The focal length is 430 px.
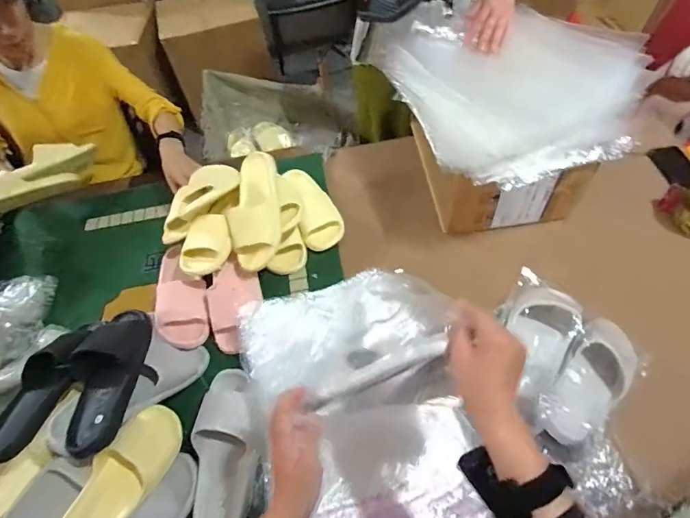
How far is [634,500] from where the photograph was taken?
2.123ft

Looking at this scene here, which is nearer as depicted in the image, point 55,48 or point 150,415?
point 150,415

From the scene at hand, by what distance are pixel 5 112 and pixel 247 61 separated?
1055 millimetres

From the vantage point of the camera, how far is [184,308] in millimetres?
880

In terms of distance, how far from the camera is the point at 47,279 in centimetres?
89.7

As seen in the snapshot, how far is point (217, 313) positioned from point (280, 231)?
202mm

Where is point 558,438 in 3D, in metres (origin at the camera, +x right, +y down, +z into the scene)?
(0.315, 0.265, 0.633)

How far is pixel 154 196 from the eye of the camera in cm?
119.1

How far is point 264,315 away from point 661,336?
803 millimetres

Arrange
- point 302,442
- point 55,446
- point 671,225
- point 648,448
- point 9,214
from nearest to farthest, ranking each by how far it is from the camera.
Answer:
point 302,442 → point 55,446 → point 648,448 → point 671,225 → point 9,214

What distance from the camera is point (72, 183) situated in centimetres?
105.3

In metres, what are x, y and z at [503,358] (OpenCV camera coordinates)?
(0.149, 0.094, 0.402)

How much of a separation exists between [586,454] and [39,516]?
863mm

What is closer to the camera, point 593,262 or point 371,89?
point 593,262

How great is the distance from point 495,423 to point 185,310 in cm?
67.0

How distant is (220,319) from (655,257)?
3.011 ft

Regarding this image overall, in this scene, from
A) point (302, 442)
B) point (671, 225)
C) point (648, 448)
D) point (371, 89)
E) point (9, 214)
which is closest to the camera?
point (302, 442)

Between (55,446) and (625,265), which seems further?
(625,265)

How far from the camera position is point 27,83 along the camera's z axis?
1.013m

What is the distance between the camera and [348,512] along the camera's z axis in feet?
2.029

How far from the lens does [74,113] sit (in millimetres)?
1086

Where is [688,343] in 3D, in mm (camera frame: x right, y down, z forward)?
(672, 165, 837)

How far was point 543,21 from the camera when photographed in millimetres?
841
